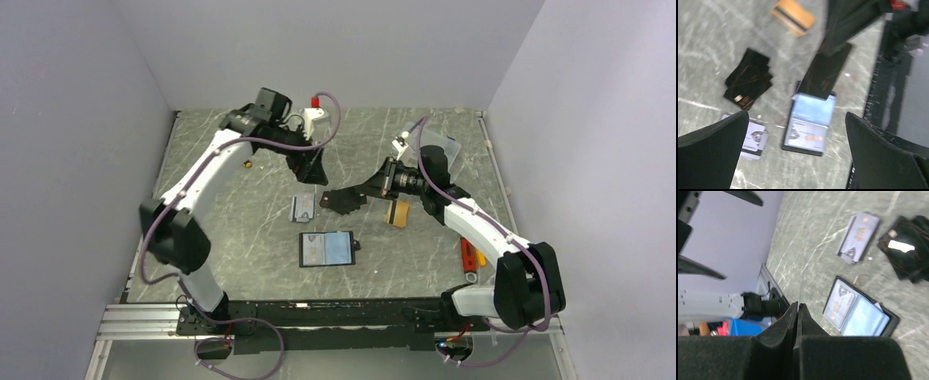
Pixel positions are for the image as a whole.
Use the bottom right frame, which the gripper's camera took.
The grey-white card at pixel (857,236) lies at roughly 33.0 cm from the camera.
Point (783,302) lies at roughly 60.5 cm from the camera.
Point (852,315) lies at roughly 33.3 cm from the camera.
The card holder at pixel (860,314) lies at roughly 31.5 cm from the camera.
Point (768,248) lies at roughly 80.5 cm from the camera.
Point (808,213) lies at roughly 50.5 cm from the camera.
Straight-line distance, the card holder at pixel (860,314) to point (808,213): 34.1 cm.
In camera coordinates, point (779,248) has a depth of 67.5 cm.
